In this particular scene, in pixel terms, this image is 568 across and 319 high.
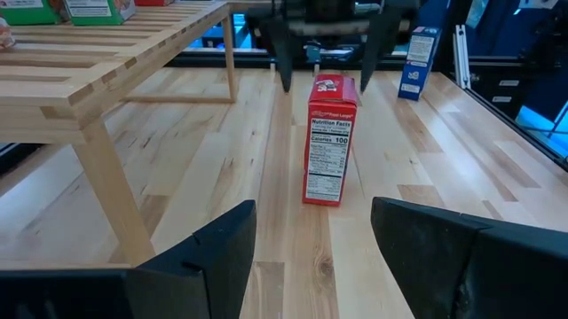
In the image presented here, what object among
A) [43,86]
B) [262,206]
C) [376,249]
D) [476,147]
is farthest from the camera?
[476,147]

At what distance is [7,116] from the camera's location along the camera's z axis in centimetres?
14.9

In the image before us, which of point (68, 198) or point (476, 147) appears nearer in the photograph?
point (68, 198)

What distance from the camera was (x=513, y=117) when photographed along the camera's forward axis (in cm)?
77.6

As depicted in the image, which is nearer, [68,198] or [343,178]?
[343,178]

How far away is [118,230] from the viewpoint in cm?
20.5

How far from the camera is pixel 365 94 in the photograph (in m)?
0.626

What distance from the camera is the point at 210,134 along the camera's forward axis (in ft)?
1.592

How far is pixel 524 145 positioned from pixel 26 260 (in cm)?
66.7

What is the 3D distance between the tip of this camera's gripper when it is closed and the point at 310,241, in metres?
0.198

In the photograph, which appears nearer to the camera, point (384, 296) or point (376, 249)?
point (384, 296)

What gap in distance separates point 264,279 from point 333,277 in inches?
2.48

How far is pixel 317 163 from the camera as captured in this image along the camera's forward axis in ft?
0.991

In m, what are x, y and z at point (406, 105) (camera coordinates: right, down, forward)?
(0.244, -0.118, 0.586)

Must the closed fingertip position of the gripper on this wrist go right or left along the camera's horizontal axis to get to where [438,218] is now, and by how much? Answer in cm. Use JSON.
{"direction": "right", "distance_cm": 2.8}

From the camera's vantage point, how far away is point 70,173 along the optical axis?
0.391 metres

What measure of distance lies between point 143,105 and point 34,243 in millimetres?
355

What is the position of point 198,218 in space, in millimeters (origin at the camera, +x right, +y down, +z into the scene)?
(-99, 63, 322)

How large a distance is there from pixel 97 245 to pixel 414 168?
398 mm

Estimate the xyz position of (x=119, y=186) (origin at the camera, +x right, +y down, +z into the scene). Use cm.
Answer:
(-11.3, 1.6, 19.3)

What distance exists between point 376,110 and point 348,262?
36.7cm

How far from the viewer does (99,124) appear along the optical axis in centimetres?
16.9

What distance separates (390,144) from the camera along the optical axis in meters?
0.460

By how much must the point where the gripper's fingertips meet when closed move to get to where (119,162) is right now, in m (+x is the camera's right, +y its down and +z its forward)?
(-0.122, -0.019, 0.082)

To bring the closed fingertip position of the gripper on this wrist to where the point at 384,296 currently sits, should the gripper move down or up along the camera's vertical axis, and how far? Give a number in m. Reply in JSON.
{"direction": "down", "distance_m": 0.097}

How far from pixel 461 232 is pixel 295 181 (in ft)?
1.048

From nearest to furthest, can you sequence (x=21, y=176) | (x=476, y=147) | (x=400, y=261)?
1. (x=400, y=261)
2. (x=21, y=176)
3. (x=476, y=147)
